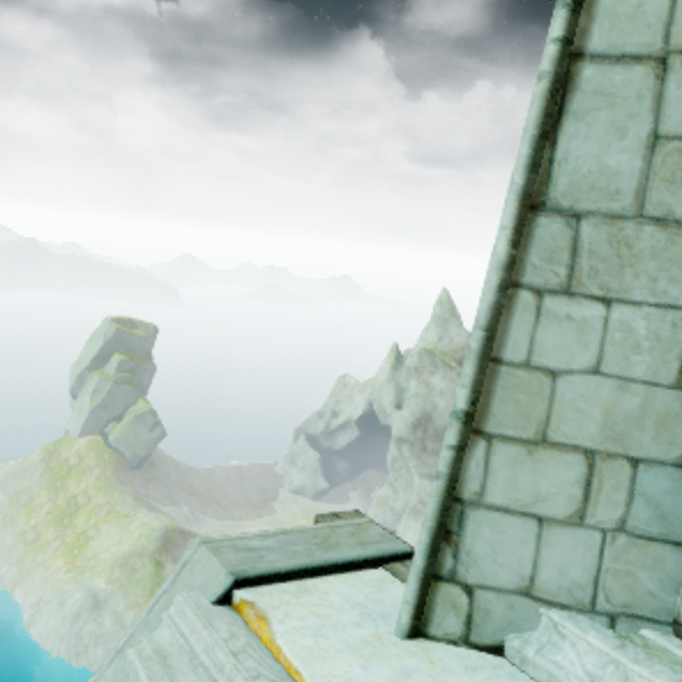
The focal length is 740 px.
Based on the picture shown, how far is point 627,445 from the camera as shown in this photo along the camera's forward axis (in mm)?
3441

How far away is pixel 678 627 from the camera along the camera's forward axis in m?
3.45

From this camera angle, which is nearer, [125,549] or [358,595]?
[358,595]

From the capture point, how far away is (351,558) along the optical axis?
4.46 meters

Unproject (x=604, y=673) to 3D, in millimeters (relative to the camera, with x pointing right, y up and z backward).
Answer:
(1164, -1477, -3275)

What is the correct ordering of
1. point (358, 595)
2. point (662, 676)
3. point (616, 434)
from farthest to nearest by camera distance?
point (358, 595)
point (616, 434)
point (662, 676)

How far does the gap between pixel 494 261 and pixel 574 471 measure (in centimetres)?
106

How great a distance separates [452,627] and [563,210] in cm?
211

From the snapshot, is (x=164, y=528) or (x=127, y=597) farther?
(x=164, y=528)

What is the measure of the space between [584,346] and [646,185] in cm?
76

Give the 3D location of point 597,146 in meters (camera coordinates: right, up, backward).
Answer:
(1.15, 0.87, -3.35)

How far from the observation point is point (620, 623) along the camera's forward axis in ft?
11.6

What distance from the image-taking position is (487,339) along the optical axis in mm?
3495

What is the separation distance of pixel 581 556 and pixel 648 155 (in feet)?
6.15

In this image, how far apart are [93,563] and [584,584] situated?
7434 cm

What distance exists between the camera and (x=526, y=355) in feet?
11.5

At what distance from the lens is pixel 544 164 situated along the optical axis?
3.41 m

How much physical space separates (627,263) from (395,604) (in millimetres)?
2188

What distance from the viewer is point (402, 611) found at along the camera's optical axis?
372 cm

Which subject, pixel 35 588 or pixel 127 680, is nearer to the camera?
pixel 127 680

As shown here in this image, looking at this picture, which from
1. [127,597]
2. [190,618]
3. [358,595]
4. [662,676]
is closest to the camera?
[662,676]

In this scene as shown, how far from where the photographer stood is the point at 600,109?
11.0 feet

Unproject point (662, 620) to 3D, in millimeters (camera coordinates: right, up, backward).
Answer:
(1501, -1315, -3477)
